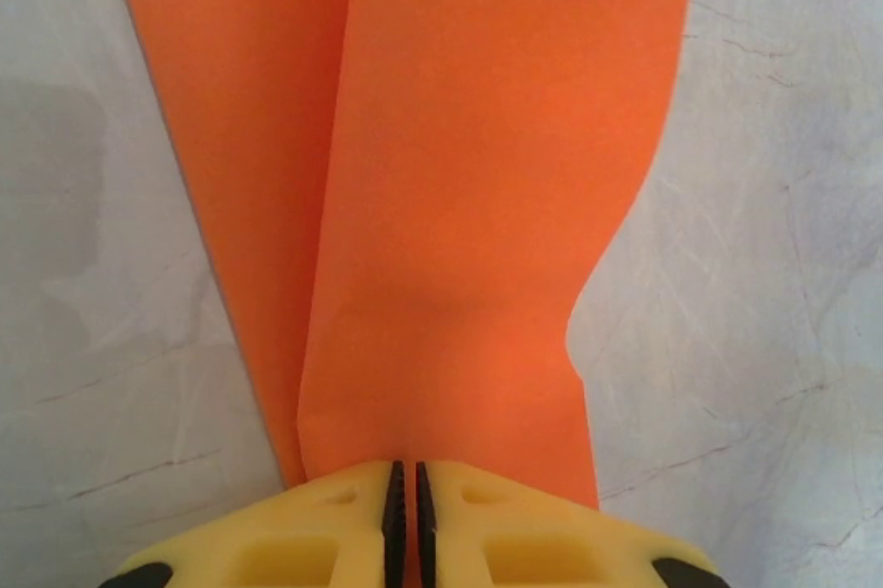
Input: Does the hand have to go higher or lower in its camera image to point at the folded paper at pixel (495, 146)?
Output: Should be up.
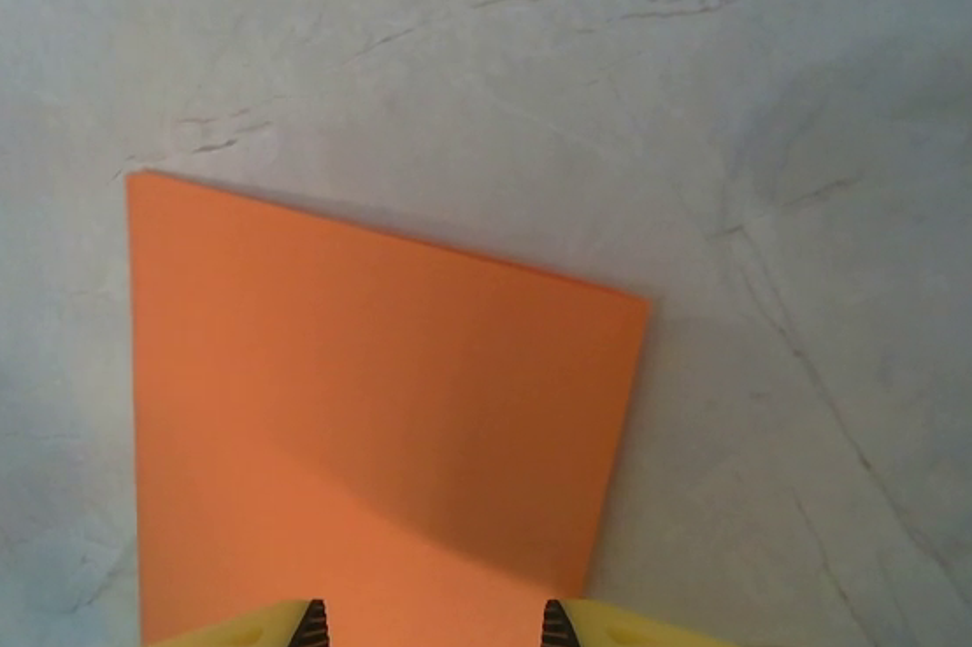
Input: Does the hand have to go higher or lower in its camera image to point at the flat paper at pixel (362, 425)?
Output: Should be up.
